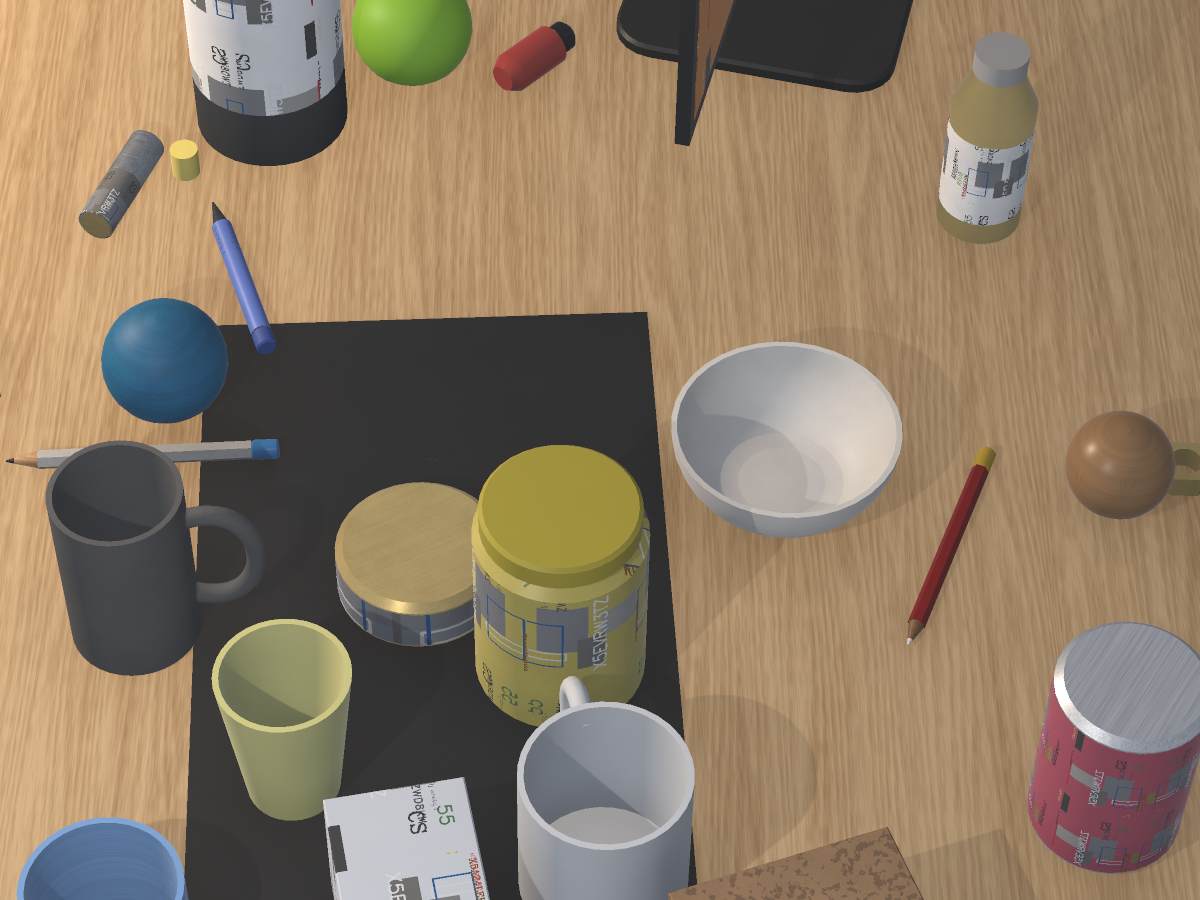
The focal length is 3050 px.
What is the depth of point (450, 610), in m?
1.518
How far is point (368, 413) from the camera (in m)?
1.640
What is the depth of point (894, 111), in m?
1.799
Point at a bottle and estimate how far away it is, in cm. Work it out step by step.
Position in the image: (988, 143)
Edges: (947, 131), (1031, 144)
Apparent size = sqrt((1031 - 947)^2 + (144 - 131)^2) = 85 px
Real size: about 4.7 cm
Distance from the camera = focal length * real size / apparent size = 3050 * 4.7 / 85 = 168.6 cm
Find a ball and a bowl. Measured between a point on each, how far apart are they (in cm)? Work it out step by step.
Ball: at (164, 360), depth: about 158.4 cm
Bowl: at (786, 438), depth: about 162.9 cm
Difference across the image: about 32.8 cm
Depth difference = 162.9 - 158.4 = 4.5 cm
Straight-line distance = sqrt(difference across the image^2 + depth difference^2) = sqrt(32.8^2 + 4.5^2) = 33.1 cm
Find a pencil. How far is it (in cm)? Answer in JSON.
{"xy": [950, 542], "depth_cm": 158.0}
